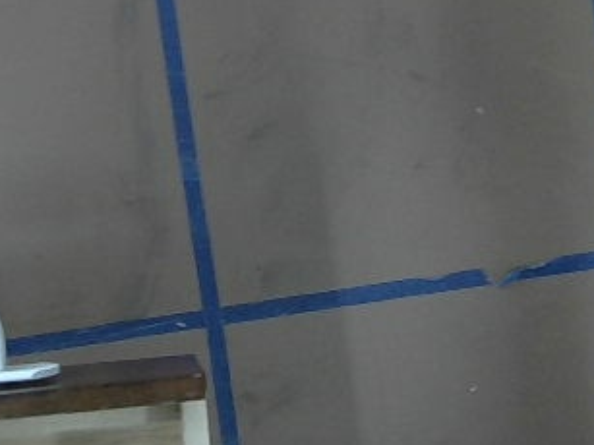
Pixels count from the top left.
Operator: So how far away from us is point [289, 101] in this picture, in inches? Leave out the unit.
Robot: 19.3
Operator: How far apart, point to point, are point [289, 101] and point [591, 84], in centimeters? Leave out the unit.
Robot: 16.9
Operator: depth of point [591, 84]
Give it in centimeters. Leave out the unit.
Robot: 51.7
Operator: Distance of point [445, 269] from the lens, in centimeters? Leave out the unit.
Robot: 51.1
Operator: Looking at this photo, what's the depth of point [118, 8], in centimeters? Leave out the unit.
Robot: 47.1
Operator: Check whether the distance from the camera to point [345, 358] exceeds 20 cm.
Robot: yes
